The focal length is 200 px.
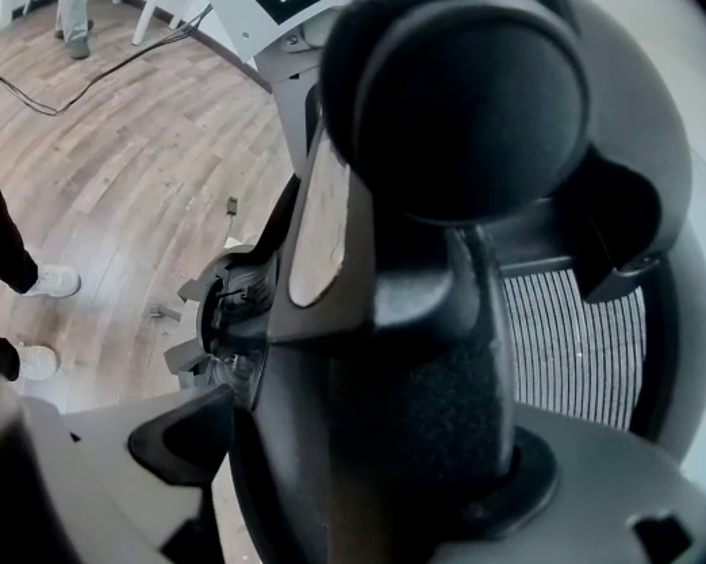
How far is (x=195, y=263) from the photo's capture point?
0.764 metres

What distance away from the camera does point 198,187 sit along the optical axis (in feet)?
2.666

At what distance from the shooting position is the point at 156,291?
0.610m

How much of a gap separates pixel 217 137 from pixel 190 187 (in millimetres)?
431

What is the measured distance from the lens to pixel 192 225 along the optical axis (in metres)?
0.773

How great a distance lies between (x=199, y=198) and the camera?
813mm

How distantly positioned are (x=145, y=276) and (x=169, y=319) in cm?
20.9

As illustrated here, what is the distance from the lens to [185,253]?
734 millimetres

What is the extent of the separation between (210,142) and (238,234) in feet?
2.005

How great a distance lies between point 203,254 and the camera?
31.47 inches

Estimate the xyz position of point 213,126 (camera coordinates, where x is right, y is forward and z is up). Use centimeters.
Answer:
(-82.1, 90.9, 97.9)

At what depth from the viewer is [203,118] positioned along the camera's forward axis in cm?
86.0

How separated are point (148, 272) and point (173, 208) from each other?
1.062 feet

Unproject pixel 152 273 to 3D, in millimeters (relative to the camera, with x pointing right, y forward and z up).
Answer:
(-817, 605, 45)

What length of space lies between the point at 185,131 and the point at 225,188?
43.4 centimetres

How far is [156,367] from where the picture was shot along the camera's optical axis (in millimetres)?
549

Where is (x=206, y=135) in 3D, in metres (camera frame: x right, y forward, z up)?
(-0.824, 0.870, 0.878)

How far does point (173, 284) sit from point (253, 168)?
85.9 centimetres
